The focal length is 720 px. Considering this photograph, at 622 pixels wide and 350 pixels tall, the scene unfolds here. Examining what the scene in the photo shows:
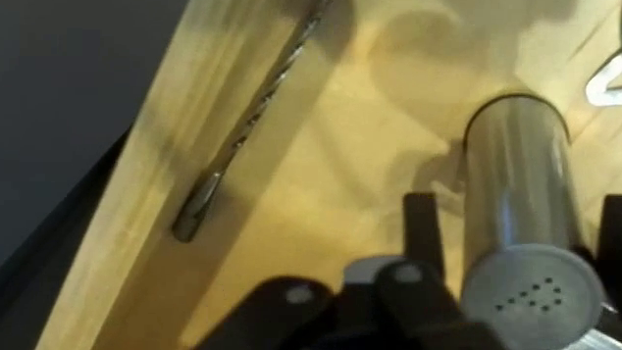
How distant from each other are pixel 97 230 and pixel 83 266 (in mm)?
12

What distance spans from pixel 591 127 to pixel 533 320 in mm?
87

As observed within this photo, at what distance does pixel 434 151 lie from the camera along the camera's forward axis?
237 mm

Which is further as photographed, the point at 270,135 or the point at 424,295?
the point at 270,135

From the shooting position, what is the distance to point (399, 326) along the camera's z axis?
0.108 meters

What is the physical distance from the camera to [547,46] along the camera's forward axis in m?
0.212

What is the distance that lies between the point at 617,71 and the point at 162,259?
0.176m

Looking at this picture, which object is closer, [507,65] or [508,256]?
[508,256]

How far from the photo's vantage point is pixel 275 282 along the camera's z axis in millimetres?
122

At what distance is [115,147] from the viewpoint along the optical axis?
323 millimetres

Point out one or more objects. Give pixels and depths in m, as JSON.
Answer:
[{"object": "twisted-handle spoon", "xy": [306, 34], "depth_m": 0.221}, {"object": "metal cylinder", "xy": [517, 187], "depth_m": 0.172}]

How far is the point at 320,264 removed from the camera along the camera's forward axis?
270mm

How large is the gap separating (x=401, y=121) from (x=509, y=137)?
0.148 feet

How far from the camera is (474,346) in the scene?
0.316 ft

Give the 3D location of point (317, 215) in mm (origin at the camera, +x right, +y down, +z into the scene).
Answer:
(3, 14, 259)

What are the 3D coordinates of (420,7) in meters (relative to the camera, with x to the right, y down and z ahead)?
(0.033, -0.051, 0.213)

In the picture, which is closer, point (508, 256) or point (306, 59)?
point (508, 256)

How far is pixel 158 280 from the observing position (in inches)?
11.26
